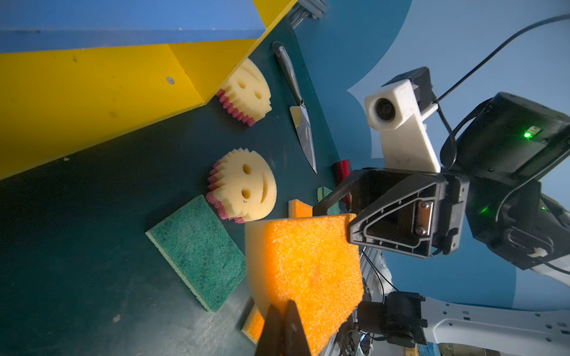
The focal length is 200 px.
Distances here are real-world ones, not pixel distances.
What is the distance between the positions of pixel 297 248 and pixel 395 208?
0.101m

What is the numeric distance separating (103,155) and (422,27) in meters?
0.693

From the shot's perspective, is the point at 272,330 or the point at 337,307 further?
the point at 337,307

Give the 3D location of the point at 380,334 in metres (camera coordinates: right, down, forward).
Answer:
(0.212, 0.267, 0.421)

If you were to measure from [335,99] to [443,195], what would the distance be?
22.56 inches

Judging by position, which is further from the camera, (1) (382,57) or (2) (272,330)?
(1) (382,57)

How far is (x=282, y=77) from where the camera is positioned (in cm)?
49.0

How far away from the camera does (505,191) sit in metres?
0.183

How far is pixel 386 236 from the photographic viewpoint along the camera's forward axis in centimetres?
16.0

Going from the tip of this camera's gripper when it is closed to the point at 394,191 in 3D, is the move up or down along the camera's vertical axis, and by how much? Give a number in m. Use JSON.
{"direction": "up", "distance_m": 0.056}

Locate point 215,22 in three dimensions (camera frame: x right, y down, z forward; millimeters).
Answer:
(-50, -127, 155)

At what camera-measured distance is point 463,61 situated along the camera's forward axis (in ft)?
1.554

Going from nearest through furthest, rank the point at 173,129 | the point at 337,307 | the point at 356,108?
the point at 337,307, the point at 173,129, the point at 356,108

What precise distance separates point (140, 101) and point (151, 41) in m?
0.133

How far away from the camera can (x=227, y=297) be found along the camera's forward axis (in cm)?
24.3

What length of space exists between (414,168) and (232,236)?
234mm

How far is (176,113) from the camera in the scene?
0.261 meters

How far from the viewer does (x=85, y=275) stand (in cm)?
17.4

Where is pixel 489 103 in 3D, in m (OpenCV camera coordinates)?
(0.202, -0.086, 0.193)

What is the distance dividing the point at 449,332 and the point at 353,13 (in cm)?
72.9

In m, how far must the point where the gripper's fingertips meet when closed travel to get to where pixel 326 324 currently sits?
0.035

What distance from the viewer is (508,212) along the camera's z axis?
197 mm

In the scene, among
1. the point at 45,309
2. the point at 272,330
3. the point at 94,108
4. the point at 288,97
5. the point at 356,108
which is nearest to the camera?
the point at 272,330

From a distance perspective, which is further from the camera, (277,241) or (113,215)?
(113,215)

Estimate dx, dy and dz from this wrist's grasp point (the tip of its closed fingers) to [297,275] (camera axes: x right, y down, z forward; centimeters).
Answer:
(0.9, -1.5, 0.5)

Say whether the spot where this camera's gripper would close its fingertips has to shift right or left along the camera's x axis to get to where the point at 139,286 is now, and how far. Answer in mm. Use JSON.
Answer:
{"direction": "left", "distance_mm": 140}

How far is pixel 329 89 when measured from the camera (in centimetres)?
64.3
